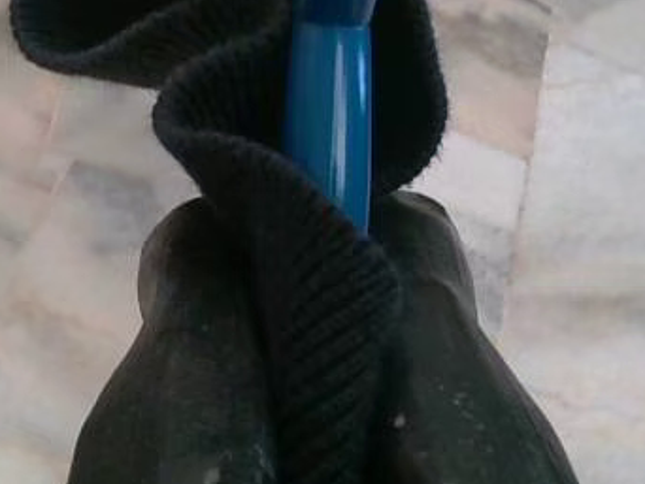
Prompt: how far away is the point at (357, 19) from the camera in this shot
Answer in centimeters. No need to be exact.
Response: 7 centimeters

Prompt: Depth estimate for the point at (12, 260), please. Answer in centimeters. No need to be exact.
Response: 82 centimeters

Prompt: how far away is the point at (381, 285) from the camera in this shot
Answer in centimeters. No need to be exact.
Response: 6 centimeters

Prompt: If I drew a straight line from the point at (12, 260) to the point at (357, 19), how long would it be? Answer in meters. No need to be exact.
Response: 0.83 meters

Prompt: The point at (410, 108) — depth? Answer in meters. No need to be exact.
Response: 0.08 meters

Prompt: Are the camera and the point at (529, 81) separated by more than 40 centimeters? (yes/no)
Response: yes

